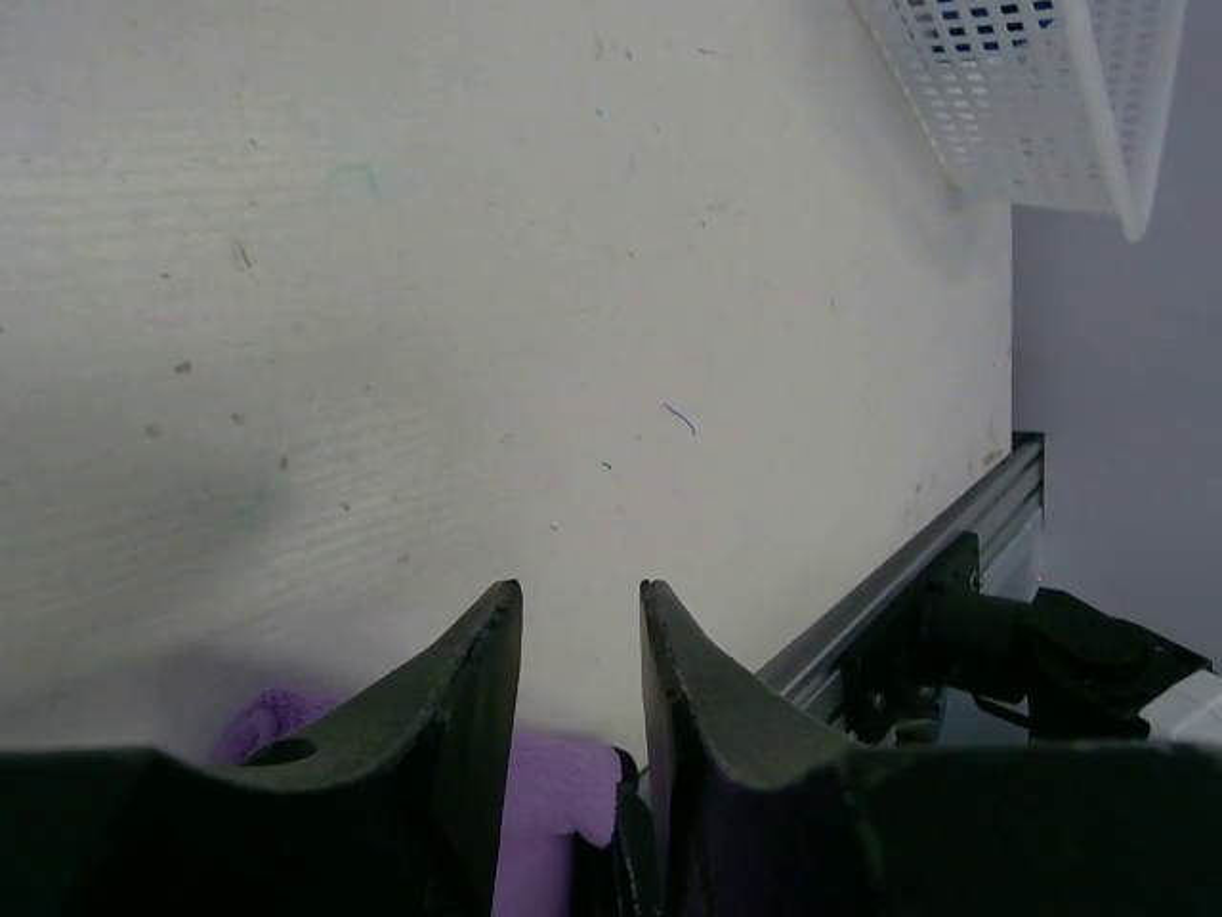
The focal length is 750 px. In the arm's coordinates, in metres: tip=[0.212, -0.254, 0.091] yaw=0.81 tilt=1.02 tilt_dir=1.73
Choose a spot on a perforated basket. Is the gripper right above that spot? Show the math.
Perforated basket: at (1041, 96)
Spot straight below the gripper: (381, 532)
Offset right in the picture ≈ 0.312 m
Offset up in the picture ≈ 0.185 m
Picture right, in the arm's axes = (cos(yaw), sin(yaw)) = (cos(0.81), sin(0.81)) = (0.689, 0.724)
Picture up, in the arm's axes = (-sin(yaw), cos(yaw)) = (-0.724, 0.689)
Move = offset right × picture right + offset up × picture up = 0.312 × (0.689, 0.724) + 0.185 × (-0.724, 0.689) = (0.081, 0.353) m
Goal = tip + move = (0.212, -0.254) + (0.081, 0.353) = (0.293, 0.099) m
Distance to move = √(0.081² + 0.353²) = 0.362 m
Lined up (within 0.02 m)? 0.362 ≥ 0.02, so no
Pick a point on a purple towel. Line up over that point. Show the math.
Purple towel: at (562, 782)
Spot straight below the gripper: (381, 532)
Offset right in the picture ≈ 0.049 m
Offset up in the picture ≈ -0.083 m
Picture right, in the arm's axes = (cos(yaw), sin(yaw)) = (cos(0.81), sin(0.81)) = (0.689, 0.724)
Picture up, in the arm's axes = (-sin(yaw), cos(yaw)) = (-0.724, 0.689)
Move = offset right × picture right + offset up × picture up = 0.049 × (0.689, 0.724) + (-0.083) × (-0.724, 0.689) = (0.094, -0.022) m
Goal = tip + move = (0.212, -0.254) + (0.094, -0.022) = (0.306, -0.276) m
Distance to move = √(0.094² + (-0.022)²) = 0.097 m
Lined up to begin with (within 0.02 m)? 0.097 ≥ 0.02, so no
